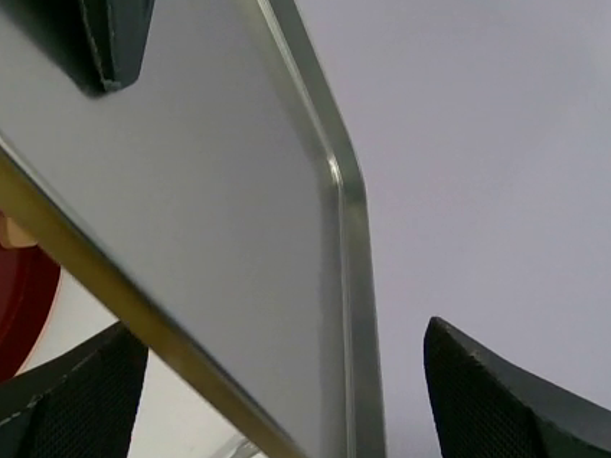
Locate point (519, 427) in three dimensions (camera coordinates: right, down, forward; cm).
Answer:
(3.0, 2.8, 7.8)

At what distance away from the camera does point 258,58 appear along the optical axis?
23.8 cm

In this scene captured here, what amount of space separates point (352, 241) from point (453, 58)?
44.0cm

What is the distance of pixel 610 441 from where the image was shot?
0.066 m

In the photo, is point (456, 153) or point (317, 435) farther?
point (456, 153)

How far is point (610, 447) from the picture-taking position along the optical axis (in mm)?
62

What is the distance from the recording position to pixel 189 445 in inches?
20.33

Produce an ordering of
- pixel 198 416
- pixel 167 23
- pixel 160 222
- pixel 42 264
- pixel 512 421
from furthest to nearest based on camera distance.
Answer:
pixel 198 416 > pixel 42 264 > pixel 167 23 > pixel 160 222 > pixel 512 421

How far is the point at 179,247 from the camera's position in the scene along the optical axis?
0.423 feet

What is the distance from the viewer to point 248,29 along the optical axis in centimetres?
23.5

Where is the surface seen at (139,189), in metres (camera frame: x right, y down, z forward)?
(-0.035, -0.008, 0.119)

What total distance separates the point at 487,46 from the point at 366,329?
1.598 feet

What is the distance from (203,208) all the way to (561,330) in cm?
66.1

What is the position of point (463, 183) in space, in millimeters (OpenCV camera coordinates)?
(188, -54, 680)

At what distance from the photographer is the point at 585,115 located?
607 millimetres

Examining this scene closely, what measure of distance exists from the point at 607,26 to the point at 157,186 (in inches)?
23.17

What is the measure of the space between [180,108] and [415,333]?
674 mm

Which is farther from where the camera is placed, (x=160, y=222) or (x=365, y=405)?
(x=365, y=405)

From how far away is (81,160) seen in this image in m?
0.102

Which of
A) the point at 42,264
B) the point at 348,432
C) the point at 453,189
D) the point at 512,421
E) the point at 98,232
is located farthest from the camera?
the point at 453,189

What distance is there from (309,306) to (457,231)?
53.2 centimetres

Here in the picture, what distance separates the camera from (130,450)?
454mm

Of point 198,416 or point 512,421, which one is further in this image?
point 198,416
